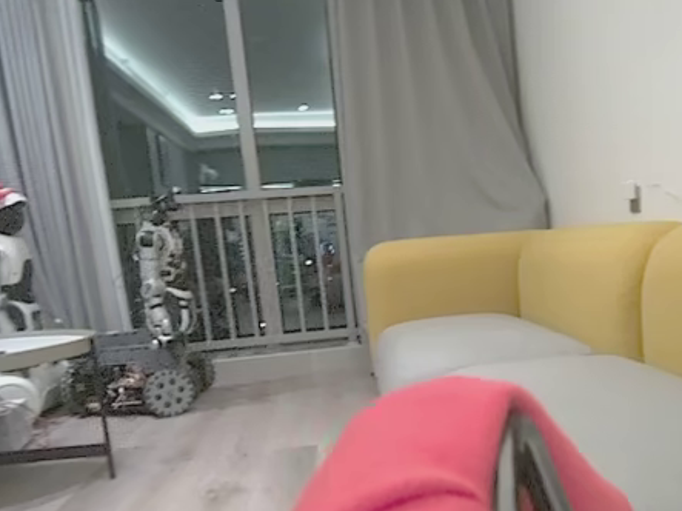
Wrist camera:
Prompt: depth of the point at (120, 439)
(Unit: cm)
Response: It's about 305.9 cm away.

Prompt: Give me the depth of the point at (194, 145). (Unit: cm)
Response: About 426.7 cm.

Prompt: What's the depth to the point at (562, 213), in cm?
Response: Roughly 338.1 cm from the viewpoint.

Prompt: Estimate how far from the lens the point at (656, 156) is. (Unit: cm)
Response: It's about 242.6 cm away.

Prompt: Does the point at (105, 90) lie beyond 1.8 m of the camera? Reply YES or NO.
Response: YES

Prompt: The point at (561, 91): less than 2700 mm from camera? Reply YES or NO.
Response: NO

